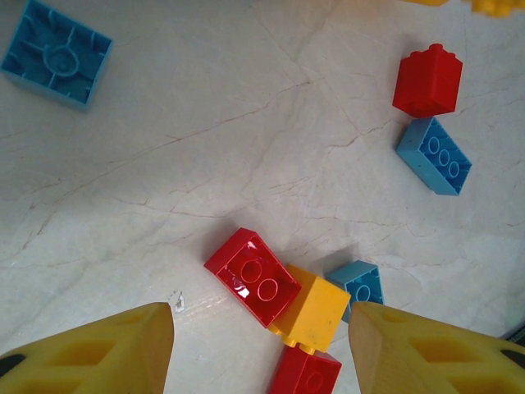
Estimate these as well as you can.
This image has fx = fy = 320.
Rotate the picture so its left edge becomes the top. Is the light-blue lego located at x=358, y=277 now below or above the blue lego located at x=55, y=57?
below
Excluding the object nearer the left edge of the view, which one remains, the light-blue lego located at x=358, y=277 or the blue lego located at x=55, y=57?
the light-blue lego
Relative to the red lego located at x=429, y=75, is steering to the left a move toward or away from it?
away from
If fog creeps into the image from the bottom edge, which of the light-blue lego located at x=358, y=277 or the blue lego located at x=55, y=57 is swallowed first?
the light-blue lego
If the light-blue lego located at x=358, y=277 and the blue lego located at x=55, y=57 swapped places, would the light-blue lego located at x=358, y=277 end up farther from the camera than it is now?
no
